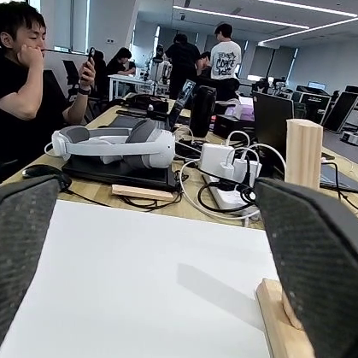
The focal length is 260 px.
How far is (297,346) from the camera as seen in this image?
27.7 centimetres

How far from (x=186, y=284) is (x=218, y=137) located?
0.970m

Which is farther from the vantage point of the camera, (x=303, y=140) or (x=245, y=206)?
(x=245, y=206)

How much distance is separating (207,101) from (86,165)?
27.72 inches

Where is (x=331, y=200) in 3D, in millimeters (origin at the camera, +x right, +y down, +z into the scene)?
(39, 6, 71)

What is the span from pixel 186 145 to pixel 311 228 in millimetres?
898

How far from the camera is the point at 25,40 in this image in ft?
3.320

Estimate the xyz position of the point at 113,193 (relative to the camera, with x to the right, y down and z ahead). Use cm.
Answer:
(-14.1, 3.1, 54.3)

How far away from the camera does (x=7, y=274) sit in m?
0.063

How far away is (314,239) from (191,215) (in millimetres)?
471

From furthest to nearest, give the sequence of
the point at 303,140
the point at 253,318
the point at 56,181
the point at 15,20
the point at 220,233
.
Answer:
the point at 15,20 > the point at 220,233 > the point at 253,318 > the point at 303,140 > the point at 56,181

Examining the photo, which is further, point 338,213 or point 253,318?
point 253,318

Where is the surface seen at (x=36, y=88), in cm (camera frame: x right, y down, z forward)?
(-56.4, -35.8, 98.2)

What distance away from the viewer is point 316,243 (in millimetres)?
65

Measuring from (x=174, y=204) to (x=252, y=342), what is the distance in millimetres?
306

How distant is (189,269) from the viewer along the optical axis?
1.256 ft

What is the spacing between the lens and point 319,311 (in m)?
0.063

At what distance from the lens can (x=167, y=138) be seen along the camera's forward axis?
61.6 cm

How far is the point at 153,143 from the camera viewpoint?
0.581 m

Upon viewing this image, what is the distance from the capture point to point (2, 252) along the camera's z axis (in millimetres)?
61

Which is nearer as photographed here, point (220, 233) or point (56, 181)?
point (56, 181)

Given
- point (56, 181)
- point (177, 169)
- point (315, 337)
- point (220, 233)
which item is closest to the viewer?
point (315, 337)

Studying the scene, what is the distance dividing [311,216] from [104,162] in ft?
1.956
